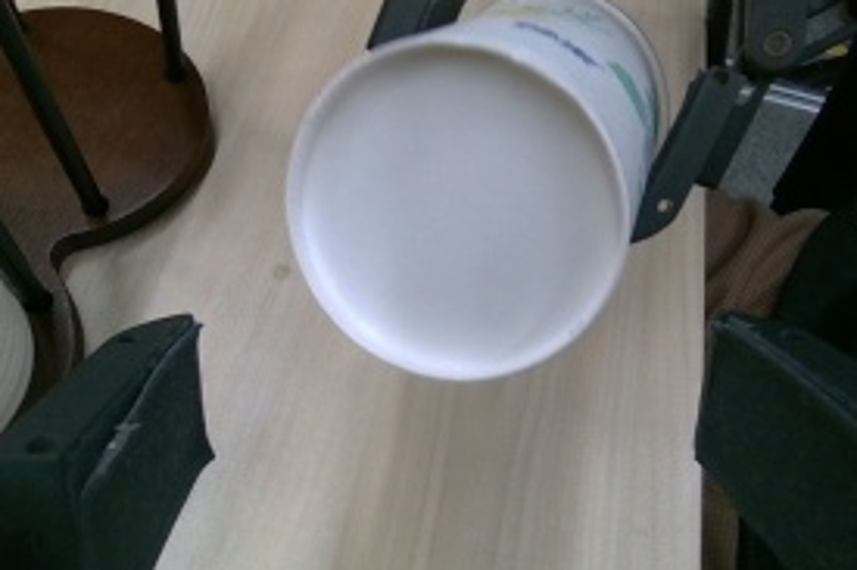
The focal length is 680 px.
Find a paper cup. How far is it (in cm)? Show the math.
Location: (475, 144)
Edges: (429, 32), (550, 352)
Span in the image = √((550 − 429)² + (352 − 32)²) = 342 px
True span ≈ 5.1 cm
Distance from the camera = focal length × true span ÷ span in the image = 680 × 5.1 ÷ 342 = 10.1 cm
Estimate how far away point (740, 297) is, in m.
0.331
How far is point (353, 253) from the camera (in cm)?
11.3
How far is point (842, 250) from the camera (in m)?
0.333
